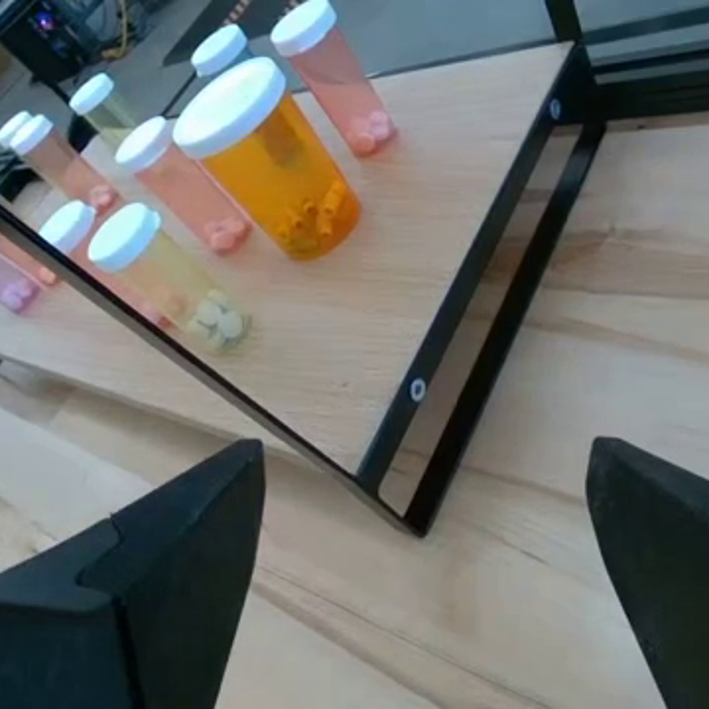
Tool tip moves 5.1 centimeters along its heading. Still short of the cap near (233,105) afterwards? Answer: Yes
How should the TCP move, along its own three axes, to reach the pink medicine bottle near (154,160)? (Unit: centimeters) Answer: left: 8.5, then up: 3.9, then forward: 14.9
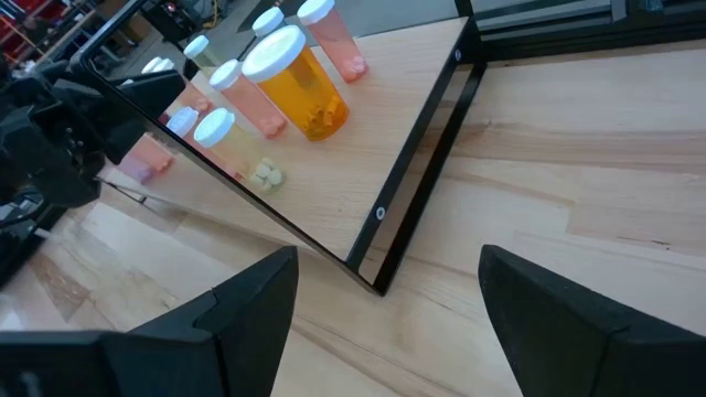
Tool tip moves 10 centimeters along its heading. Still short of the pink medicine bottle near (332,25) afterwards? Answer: Yes
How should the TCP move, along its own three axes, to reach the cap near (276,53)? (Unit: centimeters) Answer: left: 5.1, then up: 6.0, then forward: 11.3
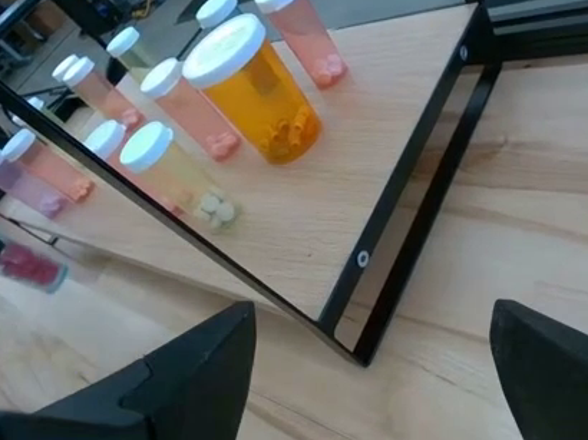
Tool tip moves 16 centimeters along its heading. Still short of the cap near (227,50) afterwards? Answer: No
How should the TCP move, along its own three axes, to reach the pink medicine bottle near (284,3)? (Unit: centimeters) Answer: left: 2.9, then up: 8.1, then forward: 14.5
